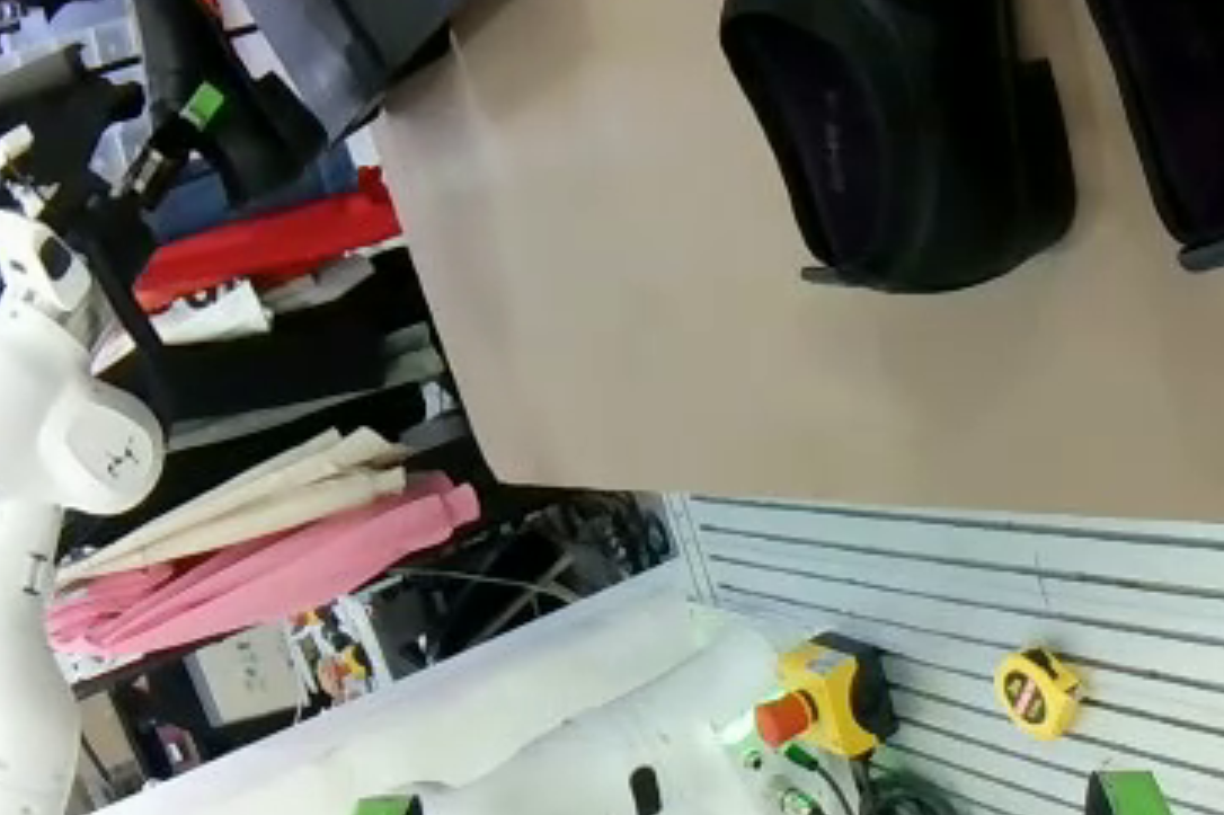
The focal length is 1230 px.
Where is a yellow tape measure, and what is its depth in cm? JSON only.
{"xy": [1043, 691], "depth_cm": 76.8}
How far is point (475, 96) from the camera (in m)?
0.893
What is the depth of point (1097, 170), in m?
0.434
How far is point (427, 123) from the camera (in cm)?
99.2
